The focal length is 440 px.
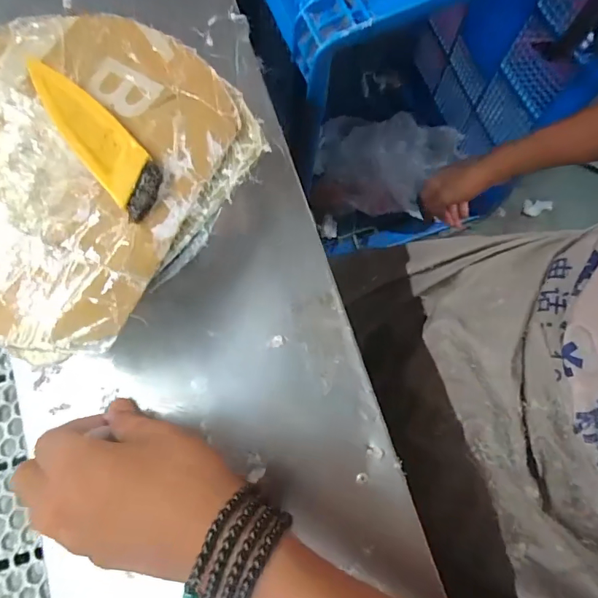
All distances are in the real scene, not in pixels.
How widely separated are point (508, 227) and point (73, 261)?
111.8 centimetres

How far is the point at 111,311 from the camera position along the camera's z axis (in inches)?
10.14

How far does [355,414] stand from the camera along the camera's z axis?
30.8 centimetres

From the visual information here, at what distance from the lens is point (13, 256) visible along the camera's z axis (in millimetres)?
263

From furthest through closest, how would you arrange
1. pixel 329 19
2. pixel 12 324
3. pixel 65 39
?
1. pixel 329 19
2. pixel 65 39
3. pixel 12 324

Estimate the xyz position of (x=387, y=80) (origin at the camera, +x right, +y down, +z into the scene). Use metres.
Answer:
(0.231, -0.569, 1.147)

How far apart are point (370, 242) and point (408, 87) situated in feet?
1.398

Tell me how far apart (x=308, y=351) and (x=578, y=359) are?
0.197 m

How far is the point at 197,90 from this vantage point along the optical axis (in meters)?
0.287

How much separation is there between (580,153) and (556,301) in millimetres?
202

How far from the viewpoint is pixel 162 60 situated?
0.959 feet

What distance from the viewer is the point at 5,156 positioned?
0.924 ft

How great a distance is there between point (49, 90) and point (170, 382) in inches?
8.26

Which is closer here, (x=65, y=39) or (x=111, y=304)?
(x=111, y=304)

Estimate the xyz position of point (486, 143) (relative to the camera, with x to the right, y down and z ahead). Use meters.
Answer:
(0.432, -0.358, 1.013)

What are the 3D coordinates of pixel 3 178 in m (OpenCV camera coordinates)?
(-0.187, -0.076, 0.278)

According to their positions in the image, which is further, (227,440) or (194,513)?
(227,440)

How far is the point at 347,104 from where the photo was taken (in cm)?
118.0

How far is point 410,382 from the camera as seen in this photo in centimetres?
45.6

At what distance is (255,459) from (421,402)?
212 mm

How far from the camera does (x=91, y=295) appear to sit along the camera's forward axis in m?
0.256

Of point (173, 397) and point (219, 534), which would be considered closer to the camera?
point (219, 534)

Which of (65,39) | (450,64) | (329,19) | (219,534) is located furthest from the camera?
(450,64)
